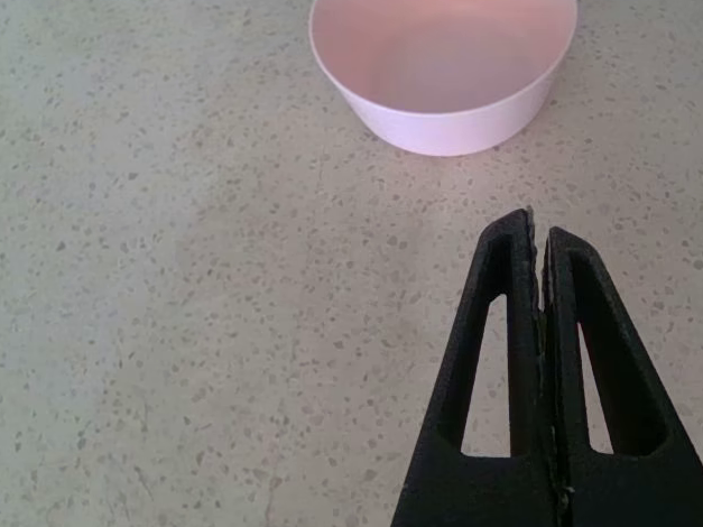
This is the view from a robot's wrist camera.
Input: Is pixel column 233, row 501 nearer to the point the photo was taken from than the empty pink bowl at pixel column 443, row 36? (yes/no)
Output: yes
